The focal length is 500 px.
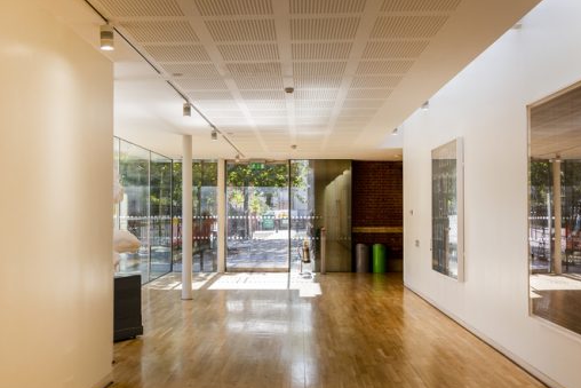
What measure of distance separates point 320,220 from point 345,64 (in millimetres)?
9509

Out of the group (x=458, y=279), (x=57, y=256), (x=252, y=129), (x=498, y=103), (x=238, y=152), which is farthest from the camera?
(x=238, y=152)

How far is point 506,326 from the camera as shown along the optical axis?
5.77m

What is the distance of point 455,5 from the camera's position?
371cm

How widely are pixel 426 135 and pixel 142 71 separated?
221 inches

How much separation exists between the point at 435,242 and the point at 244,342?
4.04 meters

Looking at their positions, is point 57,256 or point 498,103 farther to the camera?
point 498,103

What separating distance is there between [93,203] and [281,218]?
1013 cm

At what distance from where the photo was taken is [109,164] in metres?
4.89

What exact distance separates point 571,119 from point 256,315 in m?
5.43

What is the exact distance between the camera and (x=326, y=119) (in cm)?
808

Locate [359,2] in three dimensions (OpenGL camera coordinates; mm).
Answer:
(501, 1391, -3666)

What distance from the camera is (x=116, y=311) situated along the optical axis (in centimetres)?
652

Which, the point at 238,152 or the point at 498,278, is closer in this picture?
the point at 498,278

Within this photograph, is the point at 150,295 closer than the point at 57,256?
No

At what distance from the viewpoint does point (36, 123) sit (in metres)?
3.53

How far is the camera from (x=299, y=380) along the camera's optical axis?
4908 mm

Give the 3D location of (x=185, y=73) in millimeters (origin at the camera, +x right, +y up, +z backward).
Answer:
(-1139, 1303, -5390)

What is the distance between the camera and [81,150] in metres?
4.30

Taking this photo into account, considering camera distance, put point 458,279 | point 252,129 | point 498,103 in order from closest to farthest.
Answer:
point 498,103
point 458,279
point 252,129

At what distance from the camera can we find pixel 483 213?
21.2 ft

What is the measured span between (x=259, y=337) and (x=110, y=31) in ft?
14.2

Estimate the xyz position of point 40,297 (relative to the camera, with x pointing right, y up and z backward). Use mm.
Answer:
(-1815, -747, -3554)
